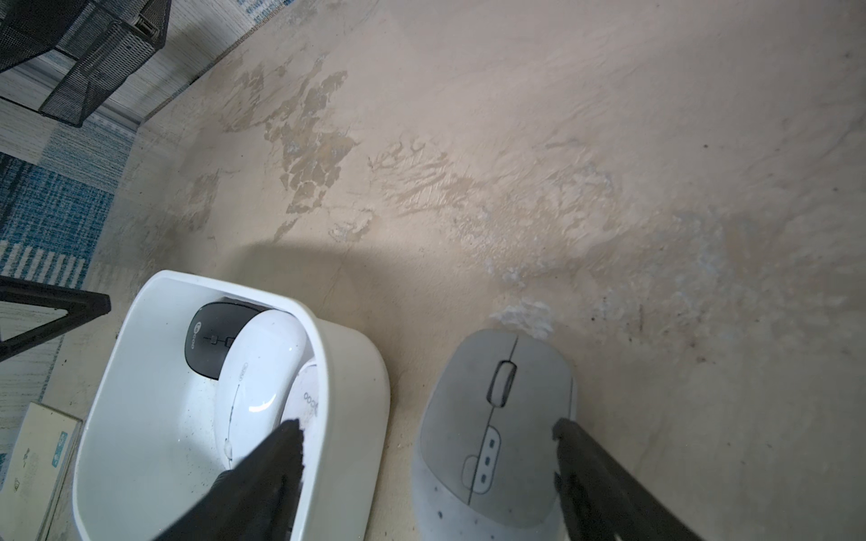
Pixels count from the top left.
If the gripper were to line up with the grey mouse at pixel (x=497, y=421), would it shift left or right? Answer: right
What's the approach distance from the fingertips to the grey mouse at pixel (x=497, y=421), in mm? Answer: approximately 22 millimeters
